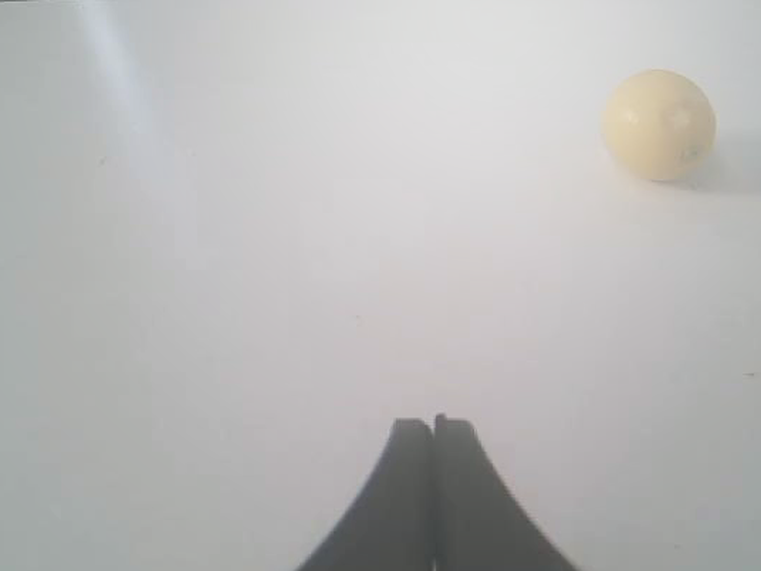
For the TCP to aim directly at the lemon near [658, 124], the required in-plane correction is 12.4 cm right and 2.0 cm up.
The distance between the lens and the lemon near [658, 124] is 37.3 cm.
